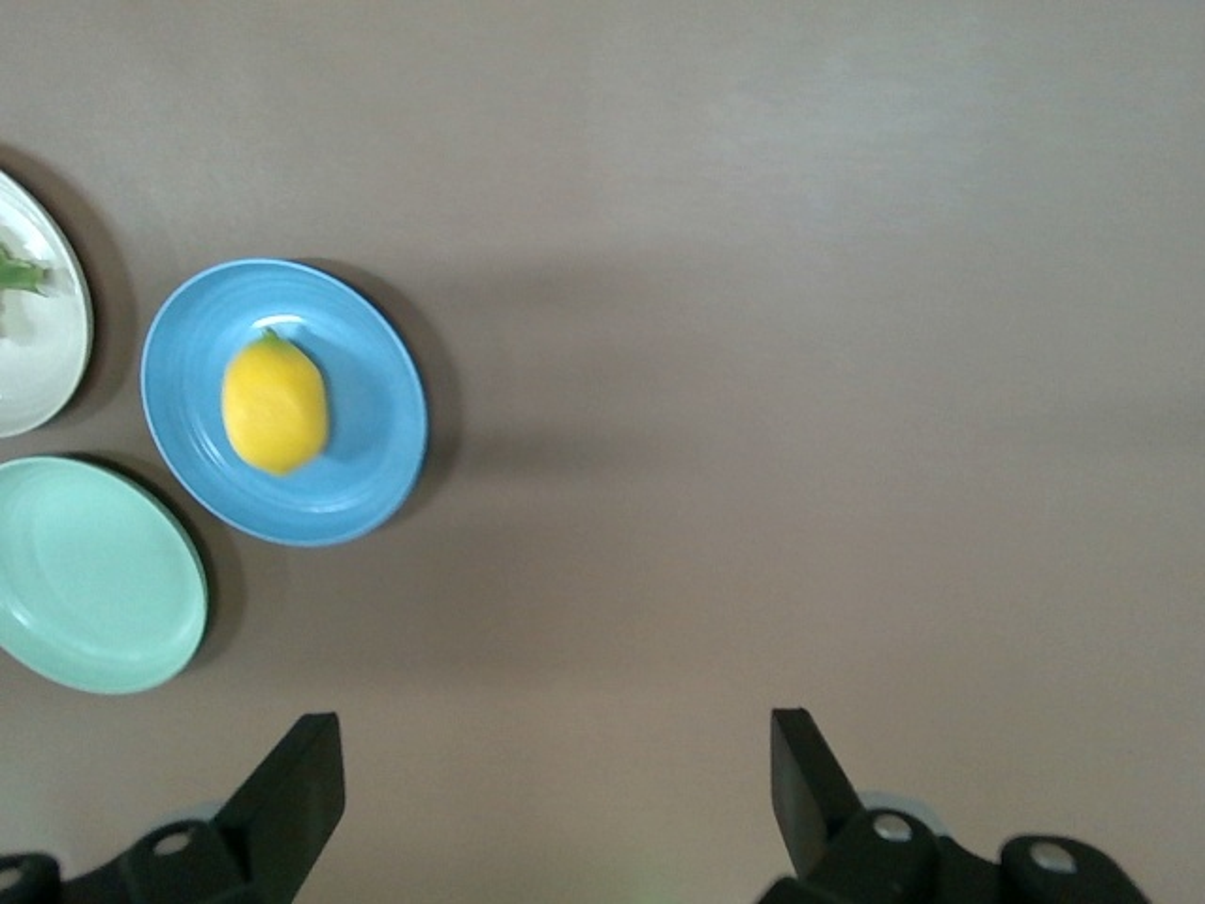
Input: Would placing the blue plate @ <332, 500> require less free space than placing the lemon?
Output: no
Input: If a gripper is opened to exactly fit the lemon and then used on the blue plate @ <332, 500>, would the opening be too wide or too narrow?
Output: too narrow
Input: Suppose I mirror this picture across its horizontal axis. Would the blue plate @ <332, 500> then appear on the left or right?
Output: left
